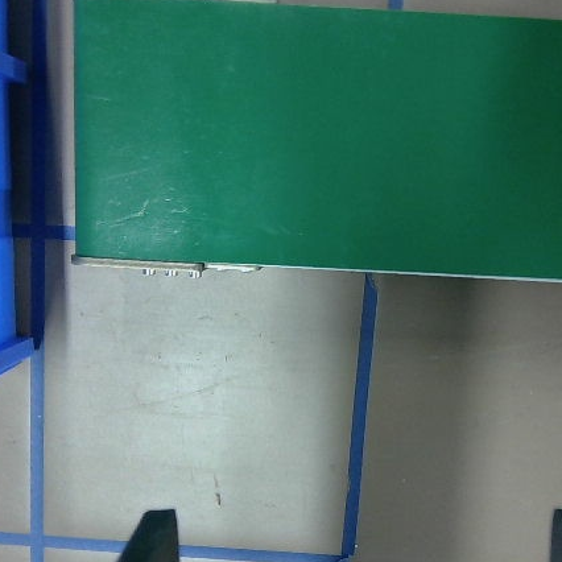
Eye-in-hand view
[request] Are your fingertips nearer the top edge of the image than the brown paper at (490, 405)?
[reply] no
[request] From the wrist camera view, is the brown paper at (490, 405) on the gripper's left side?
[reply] no
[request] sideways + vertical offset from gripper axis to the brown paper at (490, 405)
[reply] 11.0 cm to the right; 5.3 cm down
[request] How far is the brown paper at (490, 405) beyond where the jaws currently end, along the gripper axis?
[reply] 29.2 cm
